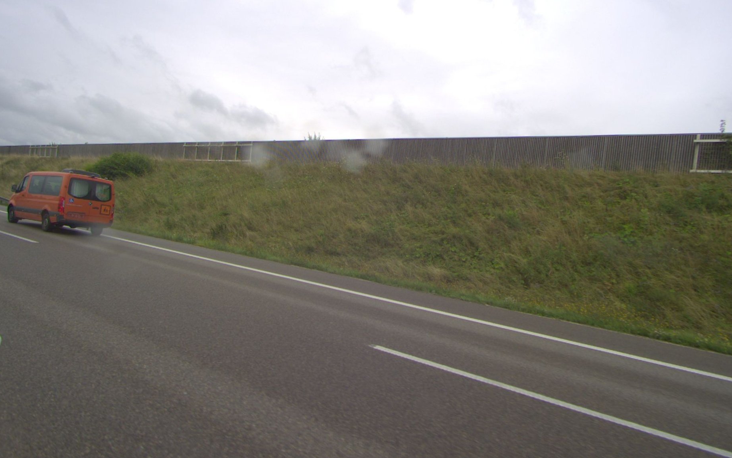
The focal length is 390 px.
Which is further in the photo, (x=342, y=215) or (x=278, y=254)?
(x=342, y=215)

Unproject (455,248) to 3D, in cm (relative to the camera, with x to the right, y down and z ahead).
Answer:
(406, 85, 1776)

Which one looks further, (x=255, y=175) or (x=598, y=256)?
(x=255, y=175)

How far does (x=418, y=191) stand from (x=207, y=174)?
2115 centimetres

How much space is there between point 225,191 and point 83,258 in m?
21.3

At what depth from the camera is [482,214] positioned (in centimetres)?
1968

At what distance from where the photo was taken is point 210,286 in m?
8.54

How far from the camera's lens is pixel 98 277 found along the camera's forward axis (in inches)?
314

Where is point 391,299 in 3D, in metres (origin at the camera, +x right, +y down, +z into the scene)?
(0.66, 1.73, 9.98)

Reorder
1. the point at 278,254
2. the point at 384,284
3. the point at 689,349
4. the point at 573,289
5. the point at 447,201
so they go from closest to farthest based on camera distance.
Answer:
the point at 689,349 → the point at 384,284 → the point at 573,289 → the point at 278,254 → the point at 447,201

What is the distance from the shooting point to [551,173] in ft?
68.3

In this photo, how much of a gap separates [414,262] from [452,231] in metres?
2.54

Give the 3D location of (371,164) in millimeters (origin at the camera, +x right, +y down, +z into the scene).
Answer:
(413, -4329, 27713)

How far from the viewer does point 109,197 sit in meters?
15.8

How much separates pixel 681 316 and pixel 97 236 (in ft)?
71.8

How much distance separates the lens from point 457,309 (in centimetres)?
979

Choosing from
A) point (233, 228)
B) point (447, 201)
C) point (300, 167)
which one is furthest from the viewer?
point (300, 167)

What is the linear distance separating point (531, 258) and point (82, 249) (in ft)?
51.8

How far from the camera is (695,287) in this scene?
13.1m

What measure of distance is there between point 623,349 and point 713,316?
7272 mm

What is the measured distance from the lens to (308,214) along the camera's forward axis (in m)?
24.1

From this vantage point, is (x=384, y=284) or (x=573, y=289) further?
(x=573, y=289)

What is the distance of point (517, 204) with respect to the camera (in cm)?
1940
